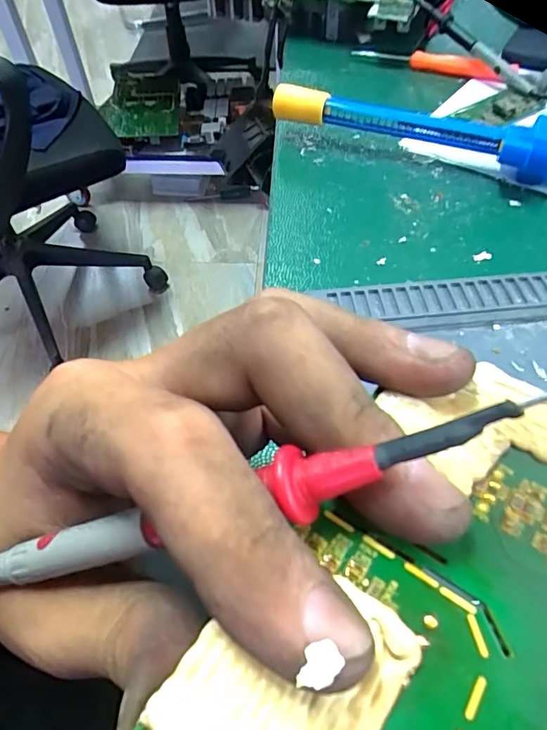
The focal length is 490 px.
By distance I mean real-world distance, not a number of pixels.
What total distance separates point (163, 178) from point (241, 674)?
1671mm

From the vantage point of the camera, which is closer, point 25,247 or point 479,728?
point 479,728

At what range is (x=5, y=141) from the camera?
886mm

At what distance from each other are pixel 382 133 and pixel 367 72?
5.56 inches

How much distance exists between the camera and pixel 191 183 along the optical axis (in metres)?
1.561

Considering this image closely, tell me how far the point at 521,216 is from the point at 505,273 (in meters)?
0.052

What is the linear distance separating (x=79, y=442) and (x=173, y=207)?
5.475 feet

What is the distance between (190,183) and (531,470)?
161.6 centimetres

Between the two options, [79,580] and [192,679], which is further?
[79,580]

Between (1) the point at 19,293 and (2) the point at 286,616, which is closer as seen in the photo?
(2) the point at 286,616

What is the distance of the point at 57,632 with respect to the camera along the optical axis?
10.2cm

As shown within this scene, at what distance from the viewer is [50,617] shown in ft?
0.342

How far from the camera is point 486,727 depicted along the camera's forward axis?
69mm

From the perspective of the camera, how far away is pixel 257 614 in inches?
2.54

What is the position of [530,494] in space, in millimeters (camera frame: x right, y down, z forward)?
(47, 24, 90)

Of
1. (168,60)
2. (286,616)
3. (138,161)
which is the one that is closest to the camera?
(286,616)

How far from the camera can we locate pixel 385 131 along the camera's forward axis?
0.301 metres

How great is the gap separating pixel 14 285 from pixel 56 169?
46.4 centimetres

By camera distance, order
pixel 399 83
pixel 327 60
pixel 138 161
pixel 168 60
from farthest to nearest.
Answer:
pixel 168 60 > pixel 138 161 > pixel 327 60 > pixel 399 83

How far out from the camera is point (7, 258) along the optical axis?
1186mm

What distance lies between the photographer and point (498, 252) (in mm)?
245

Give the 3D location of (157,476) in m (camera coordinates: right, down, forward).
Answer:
(-0.017, 0.016, 0.072)

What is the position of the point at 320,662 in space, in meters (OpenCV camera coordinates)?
(0.006, 0.037, 0.061)
